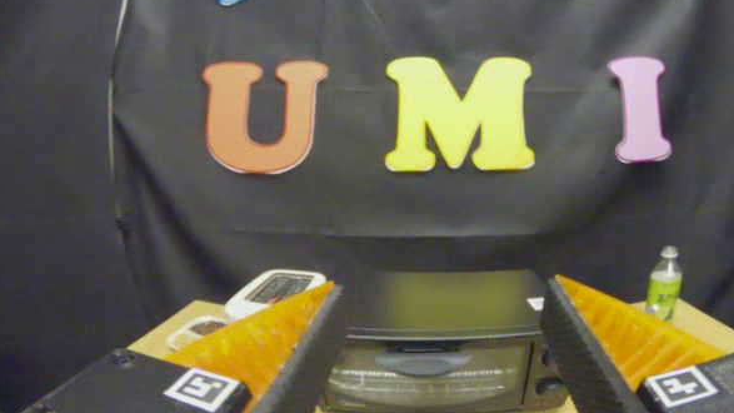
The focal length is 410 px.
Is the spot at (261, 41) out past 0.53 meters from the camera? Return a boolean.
true
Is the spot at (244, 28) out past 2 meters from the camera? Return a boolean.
false
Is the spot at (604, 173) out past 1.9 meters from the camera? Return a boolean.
false
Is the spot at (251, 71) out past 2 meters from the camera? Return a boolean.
false
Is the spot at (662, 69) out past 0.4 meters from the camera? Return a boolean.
true
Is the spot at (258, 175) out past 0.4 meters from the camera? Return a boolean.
true
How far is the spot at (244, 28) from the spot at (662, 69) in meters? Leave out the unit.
1.093
